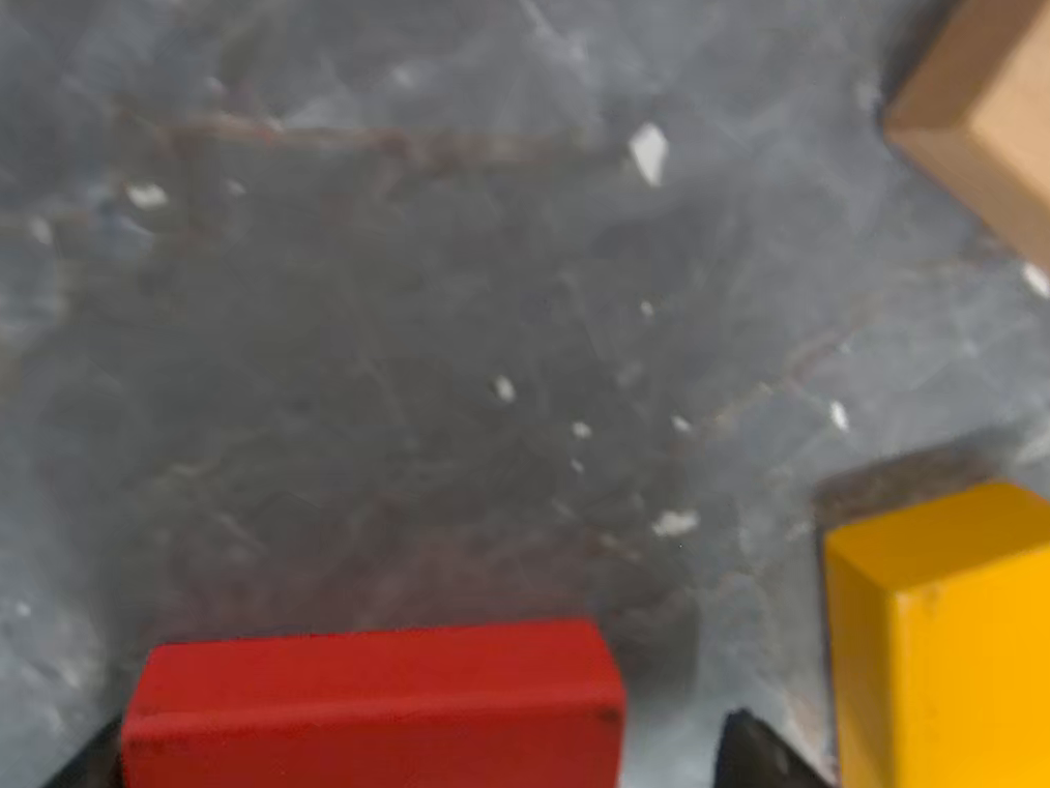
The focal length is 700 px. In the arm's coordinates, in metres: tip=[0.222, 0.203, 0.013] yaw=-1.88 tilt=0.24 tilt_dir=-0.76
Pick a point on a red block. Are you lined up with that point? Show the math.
Red block: pixel (378, 770)
Where the gripper would land: (464, 747)
Error right in the image ≈ -0.012 m
Error up in the image ≈ 0.007 m (measured parallel to the ground, though from here the point appears below the landing spot)
Image right, in the arm's axes = (cos(yaw), sin(yaw)) = (cos(-1.88), sin(-1.88)) = (-0.304, -0.953)
Image up, in the arm's axes = (-sin(yaw), cos(yaw)) = (0.953, -0.304)
Move = error right × image right + error up × image up = -0.012 × (-0.304, -0.953) + 0.007 × (0.953, -0.304) = (0.010, 0.009) m
New position = tip + move = (0.222, 0.203) + (0.010, 0.009) = (0.232, 0.212) m
Length of the move = √(0.010² + 0.009²) = 0.013 m
Lined up (within 0.02 m)? 0.013 < 0.02, so yes
